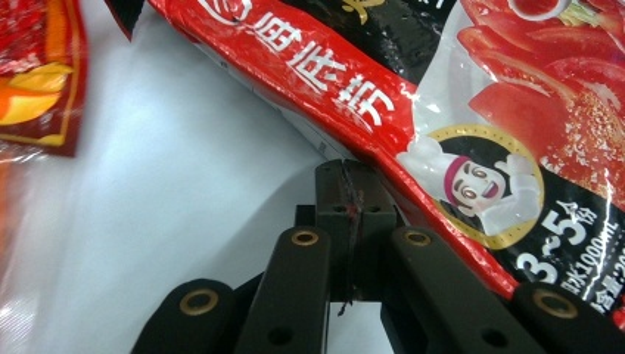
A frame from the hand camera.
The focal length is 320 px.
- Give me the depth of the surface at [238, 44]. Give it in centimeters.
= 9.4
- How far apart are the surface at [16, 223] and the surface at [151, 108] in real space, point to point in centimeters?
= 5.4
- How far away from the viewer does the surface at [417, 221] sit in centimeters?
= 9.6
